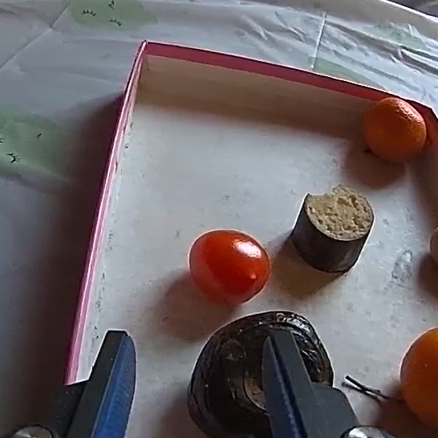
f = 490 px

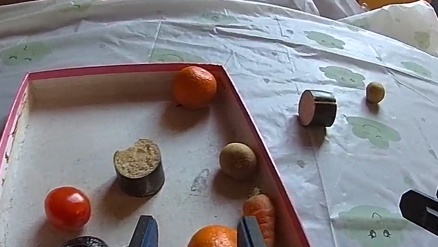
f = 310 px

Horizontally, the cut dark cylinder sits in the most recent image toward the left.
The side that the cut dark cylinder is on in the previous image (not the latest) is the right.
